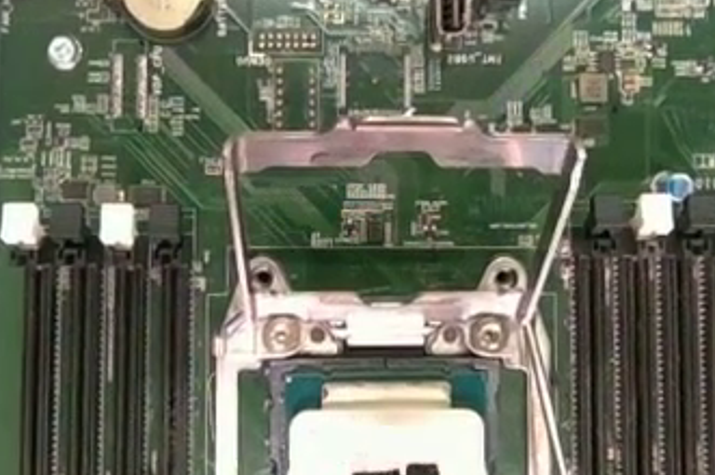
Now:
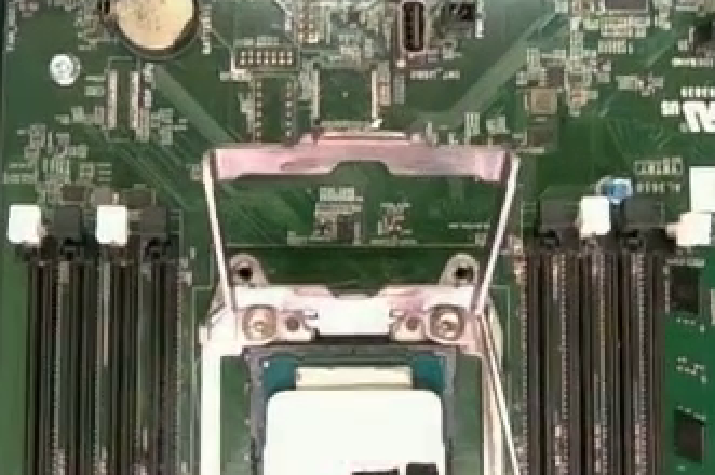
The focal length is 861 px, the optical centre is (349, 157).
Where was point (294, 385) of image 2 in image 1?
[320, 403]
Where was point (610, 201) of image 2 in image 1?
[671, 199]
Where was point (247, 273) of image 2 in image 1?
[266, 278]
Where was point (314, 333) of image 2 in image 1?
[342, 345]
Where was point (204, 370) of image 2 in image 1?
[219, 385]
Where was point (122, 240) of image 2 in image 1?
[128, 242]
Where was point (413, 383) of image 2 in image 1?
[452, 400]
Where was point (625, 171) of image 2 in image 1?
[683, 166]
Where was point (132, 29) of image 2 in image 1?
[140, 8]
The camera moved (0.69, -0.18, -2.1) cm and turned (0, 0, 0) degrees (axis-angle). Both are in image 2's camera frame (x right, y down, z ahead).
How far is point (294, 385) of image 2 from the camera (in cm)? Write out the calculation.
In image 1: (320, 403)
Lens distortion: small
Without the rotation = (320, 403) rotated by (0, 0, 0) degrees = (320, 403)
Shift in x = 320 - 294 = 26 px
Pixels from centre = 320 - 349 = -29 px
Depth = (focal length * move right - pixels from centre * move ahead) / shift = (861 * 0.69 - (-29) * (-2.1)) / 26 = (594.09 - 60.9) / 26 = 533.19 / 26 = 20.5 cm
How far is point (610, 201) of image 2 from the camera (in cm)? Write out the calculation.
In image 1: (671, 199)
Lens distortion: small
Without the rotation = (671, 199) rotated by (0, 0, 0) degrees = (671, 199)
Shift in x = 671 - 610 = 61 px
Pixels from centre = 671 - 349 = 322 px
Depth = (focal length * move right - pixels from centre * move ahead) / shift = (861 * 0.69 - 322 * (-2.1)) / 61 = (594.09 - (-676.2)) / 61 = 1270.29 / 61 = 20.8 cm
